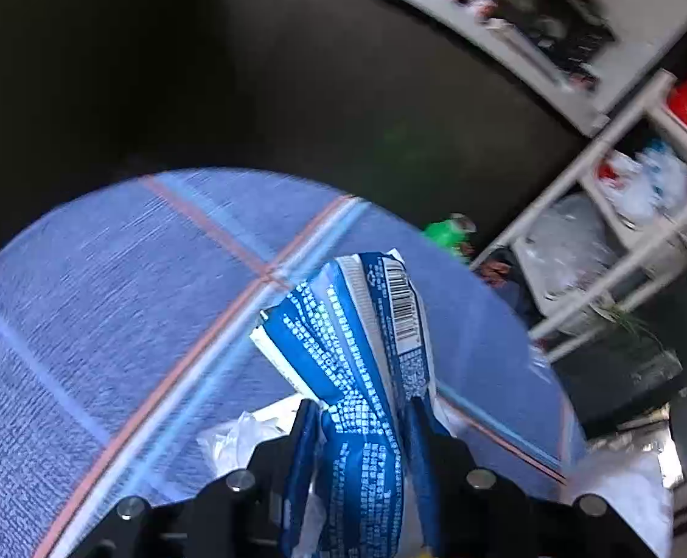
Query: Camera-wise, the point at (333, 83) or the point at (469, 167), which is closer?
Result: The point at (333, 83)
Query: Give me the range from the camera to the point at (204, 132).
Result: 898 mm
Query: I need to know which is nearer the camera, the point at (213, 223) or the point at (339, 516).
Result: The point at (339, 516)
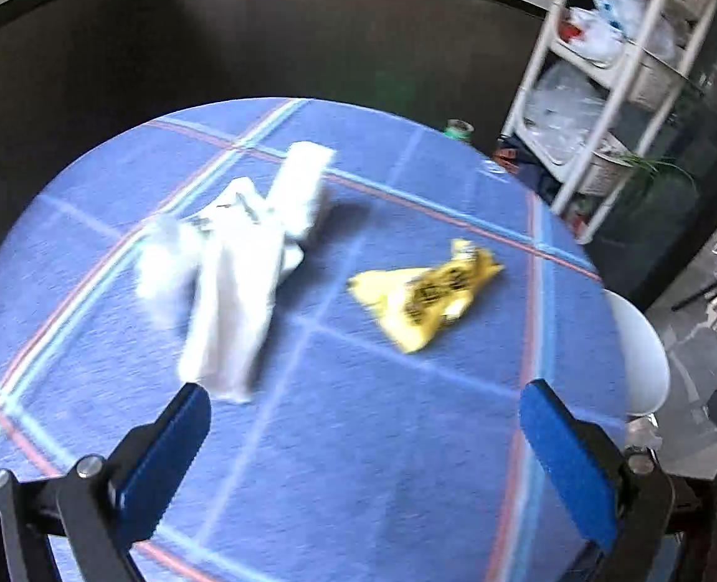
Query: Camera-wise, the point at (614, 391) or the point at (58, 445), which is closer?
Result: The point at (58, 445)
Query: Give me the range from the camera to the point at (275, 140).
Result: 370 mm
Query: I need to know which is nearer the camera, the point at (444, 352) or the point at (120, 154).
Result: The point at (444, 352)
